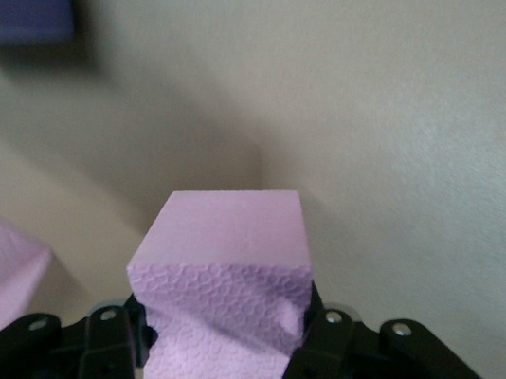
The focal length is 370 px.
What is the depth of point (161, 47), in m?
0.19
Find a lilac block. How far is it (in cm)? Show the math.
Location: (220, 270)
Opposite edges: (132, 286), (311, 284)
Span in the image = sqrt((311 - 132)^2 + (286 - 284)^2) = 179 px
True span: about 5.7 cm
Depth = focal length * true span / span in the image = 370 * 5.7 / 179 = 11.8 cm
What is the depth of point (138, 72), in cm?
19.2
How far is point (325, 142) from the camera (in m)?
0.19
